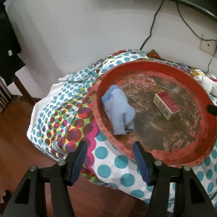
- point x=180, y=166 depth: 10.6 cm
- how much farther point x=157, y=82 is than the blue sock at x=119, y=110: 11.8 cm
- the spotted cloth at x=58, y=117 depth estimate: 37.0 cm
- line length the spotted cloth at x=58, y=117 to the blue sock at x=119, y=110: 29.8 cm
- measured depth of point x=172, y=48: 35.2 cm
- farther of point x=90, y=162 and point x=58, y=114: Point x=58, y=114
